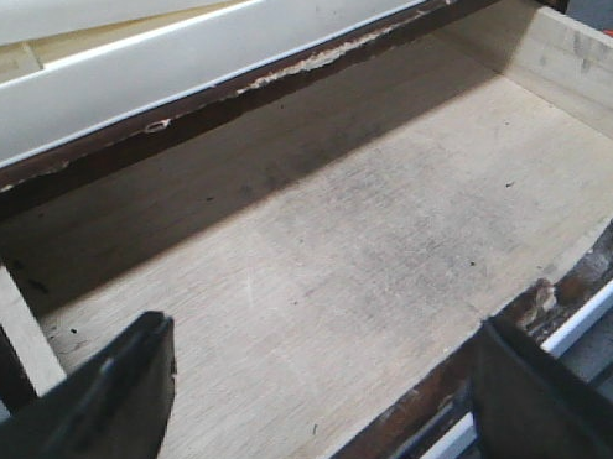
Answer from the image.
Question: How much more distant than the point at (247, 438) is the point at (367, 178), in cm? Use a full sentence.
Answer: From the camera, the point at (367, 178) is more distant than the point at (247, 438) by 8.8 cm.

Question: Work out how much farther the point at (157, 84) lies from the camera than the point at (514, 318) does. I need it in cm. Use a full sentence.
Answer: Subtracting the depth of the point at (514, 318) from that of the point at (157, 84) gives 2.8 cm.

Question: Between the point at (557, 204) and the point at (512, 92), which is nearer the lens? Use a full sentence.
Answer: Between the point at (512, 92) and the point at (557, 204), the lens is nearest to the point at (557, 204).

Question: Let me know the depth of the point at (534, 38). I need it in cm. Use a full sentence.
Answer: The distance between the lens and the point at (534, 38) is 34.8 cm.

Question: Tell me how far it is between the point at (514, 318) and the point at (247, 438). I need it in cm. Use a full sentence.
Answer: The distance separating the point at (514, 318) and the point at (247, 438) is roughly 10.6 cm.

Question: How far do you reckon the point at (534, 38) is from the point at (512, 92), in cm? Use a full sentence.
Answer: The distance from the point at (534, 38) to the point at (512, 92) is 3.4 cm.

